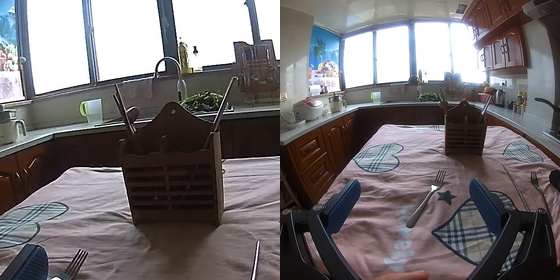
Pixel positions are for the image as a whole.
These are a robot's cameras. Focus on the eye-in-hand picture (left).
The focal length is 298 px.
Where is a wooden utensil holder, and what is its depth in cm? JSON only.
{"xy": [175, 189], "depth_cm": 44.0}
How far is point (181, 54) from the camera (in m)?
1.991
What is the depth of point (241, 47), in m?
1.710
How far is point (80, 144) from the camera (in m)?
1.690
